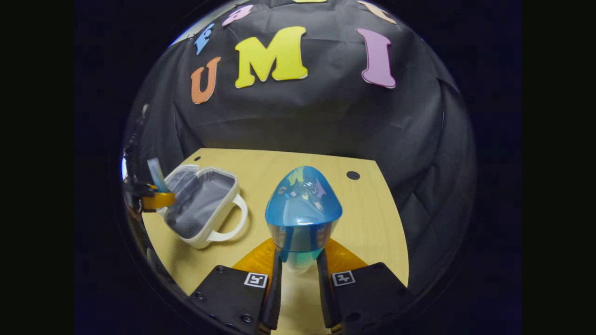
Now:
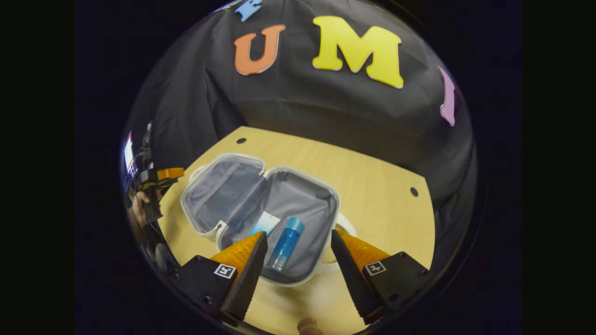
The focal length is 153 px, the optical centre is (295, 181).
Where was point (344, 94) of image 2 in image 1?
[255, 105]
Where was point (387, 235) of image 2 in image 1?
hidden
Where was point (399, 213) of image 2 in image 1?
hidden
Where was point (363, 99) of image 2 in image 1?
[271, 105]
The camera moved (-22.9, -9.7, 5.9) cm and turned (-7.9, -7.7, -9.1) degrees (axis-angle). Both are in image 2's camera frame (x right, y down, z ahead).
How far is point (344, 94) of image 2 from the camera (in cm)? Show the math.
Match in image 1: (255, 105)
Lens distortion: too large to triangulate
Estimated depth: about 50.0 cm
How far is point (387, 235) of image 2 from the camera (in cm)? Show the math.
Match in image 1: hidden, so can't triangulate
Estimated depth: about 34.1 cm
